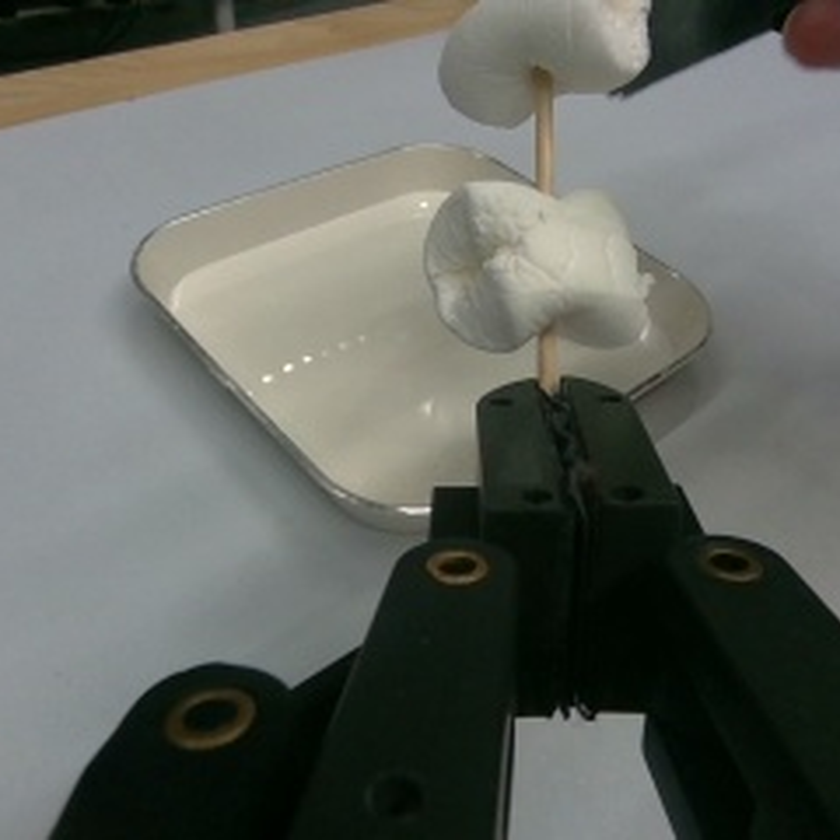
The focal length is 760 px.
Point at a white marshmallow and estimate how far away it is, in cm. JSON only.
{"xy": [575, 40], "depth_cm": 15.2}
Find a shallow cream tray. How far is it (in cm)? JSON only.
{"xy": [281, 274], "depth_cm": 26.8}
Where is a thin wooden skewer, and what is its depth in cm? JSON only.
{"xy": [540, 75], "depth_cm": 16.5}
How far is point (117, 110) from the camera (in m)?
0.341
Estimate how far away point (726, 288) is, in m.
0.296
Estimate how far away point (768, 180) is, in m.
0.362
